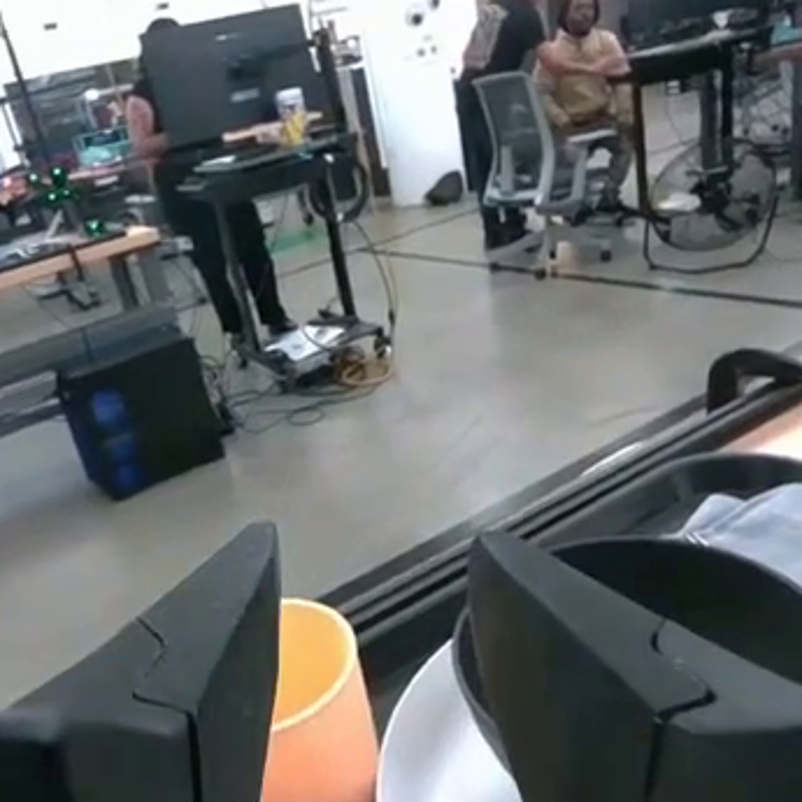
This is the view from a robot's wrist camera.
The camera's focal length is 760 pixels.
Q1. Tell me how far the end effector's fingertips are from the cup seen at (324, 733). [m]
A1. 0.22 metres

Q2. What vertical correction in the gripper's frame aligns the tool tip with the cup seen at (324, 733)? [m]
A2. 0.16 metres down

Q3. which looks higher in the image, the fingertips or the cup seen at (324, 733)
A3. the fingertips

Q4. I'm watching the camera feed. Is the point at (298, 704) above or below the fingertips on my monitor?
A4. below

